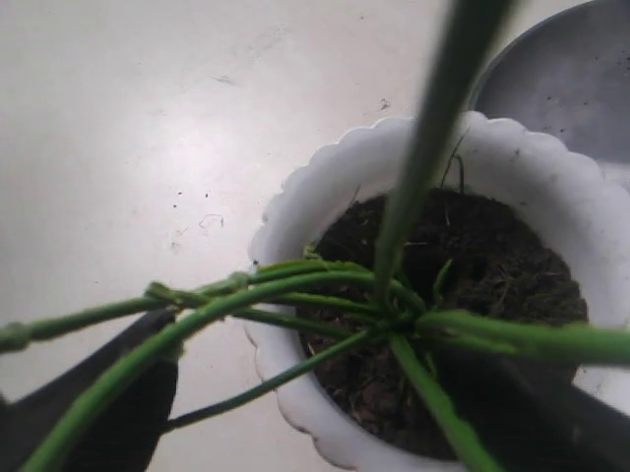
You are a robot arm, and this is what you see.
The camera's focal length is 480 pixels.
Judging by the camera view, is the pot located at (556, 189) within 250 mm of the gripper's fingertips, straight-line?
yes
If the goal is to move the gripper away from the crumbly soil located at (504, 275), is the correct sideways direction left or right?
left
Would a 80 mm advance along the gripper axis leave the fingertips short of the level of the crumbly soil located at (504, 275)?
no
with the crumbly soil located at (504, 275) as reference, is the pot located at (556, 189) up or down in the image
up
